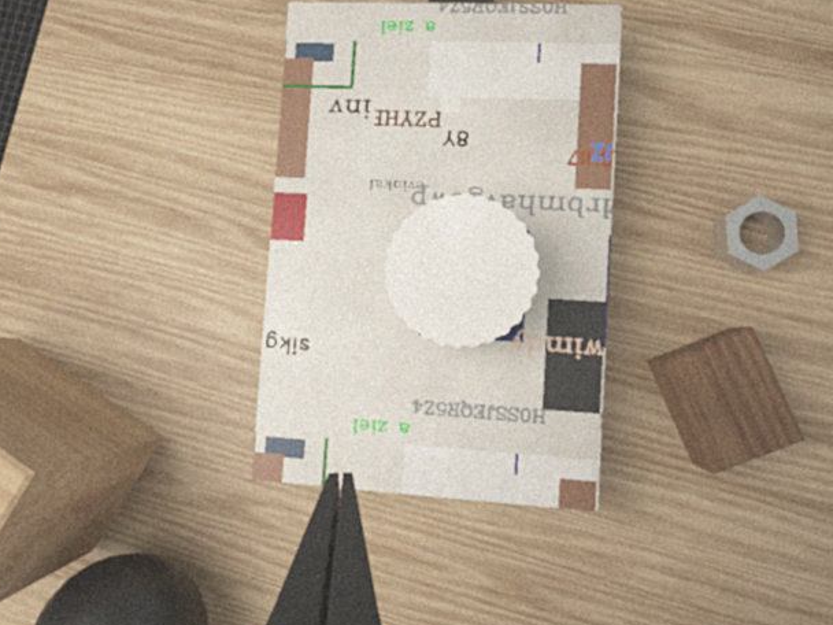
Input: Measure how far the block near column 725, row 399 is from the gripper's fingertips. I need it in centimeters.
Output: 16.0 cm away.
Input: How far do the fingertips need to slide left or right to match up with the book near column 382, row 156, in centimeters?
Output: Roughly 1.0 cm right for the book near column 382, row 156.
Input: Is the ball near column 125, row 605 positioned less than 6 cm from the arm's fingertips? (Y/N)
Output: N
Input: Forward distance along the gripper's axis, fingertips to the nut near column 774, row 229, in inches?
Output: That'd be 4.7 in.
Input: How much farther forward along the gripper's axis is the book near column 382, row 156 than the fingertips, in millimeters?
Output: 127 mm or so.
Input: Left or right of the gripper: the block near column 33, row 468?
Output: I'm going with left.
